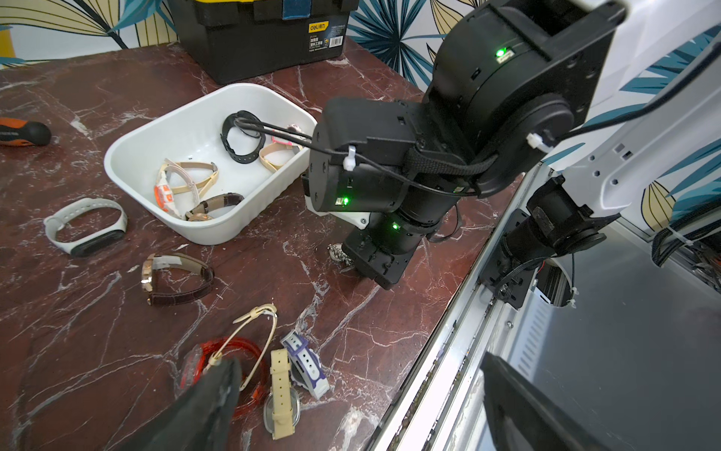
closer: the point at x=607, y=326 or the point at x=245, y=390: the point at x=245, y=390
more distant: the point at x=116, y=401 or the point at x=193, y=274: the point at x=193, y=274
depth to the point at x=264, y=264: 325 mm
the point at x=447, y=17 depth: 597 mm
